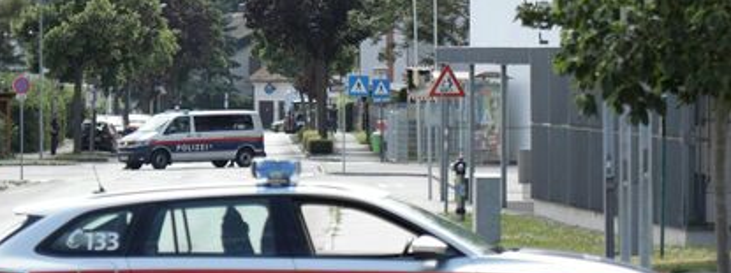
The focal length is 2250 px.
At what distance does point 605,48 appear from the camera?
17.7m

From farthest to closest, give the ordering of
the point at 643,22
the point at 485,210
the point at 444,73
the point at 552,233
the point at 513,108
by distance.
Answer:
the point at 513,108, the point at 444,73, the point at 552,233, the point at 485,210, the point at 643,22

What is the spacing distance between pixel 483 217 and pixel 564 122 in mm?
11361

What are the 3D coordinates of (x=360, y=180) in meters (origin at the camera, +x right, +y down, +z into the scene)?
(-0.14, 1.15, 58.95)

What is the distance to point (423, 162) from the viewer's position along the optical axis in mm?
77570

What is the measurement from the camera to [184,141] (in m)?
72.7

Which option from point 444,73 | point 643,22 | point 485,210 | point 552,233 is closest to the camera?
point 643,22

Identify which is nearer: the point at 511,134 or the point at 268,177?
the point at 268,177

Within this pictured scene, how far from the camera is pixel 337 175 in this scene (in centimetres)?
6120

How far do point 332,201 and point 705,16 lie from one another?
5.05 metres

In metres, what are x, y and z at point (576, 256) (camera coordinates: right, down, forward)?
(1.29, 0.73, 13.83)

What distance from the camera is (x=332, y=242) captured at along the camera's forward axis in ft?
43.7

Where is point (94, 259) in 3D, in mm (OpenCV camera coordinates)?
(-1594, 726, 13161)

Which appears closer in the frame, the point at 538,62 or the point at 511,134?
the point at 538,62

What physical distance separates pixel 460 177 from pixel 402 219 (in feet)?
85.2

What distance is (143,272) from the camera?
516 inches

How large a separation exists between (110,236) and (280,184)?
1073 millimetres

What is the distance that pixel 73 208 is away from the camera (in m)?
13.3

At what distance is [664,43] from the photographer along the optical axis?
57.5 ft

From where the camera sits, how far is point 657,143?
30.8 m

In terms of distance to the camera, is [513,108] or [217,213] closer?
[217,213]

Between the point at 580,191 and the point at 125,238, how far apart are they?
2455cm

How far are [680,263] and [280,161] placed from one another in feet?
43.3
